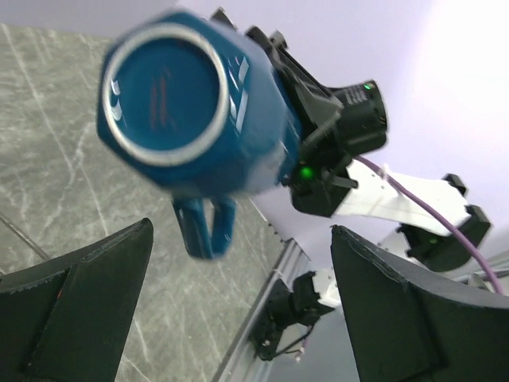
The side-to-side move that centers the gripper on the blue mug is 1.3 centimeters to the left.
